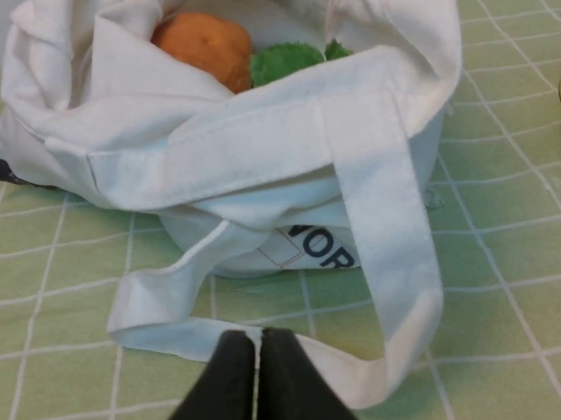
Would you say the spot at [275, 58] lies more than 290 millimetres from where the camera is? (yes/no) No
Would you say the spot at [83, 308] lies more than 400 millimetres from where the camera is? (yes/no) No
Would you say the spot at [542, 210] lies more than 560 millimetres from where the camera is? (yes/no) No
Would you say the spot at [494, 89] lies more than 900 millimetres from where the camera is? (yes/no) No
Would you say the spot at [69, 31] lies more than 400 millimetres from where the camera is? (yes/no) No
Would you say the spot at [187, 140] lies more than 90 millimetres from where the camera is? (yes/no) Yes
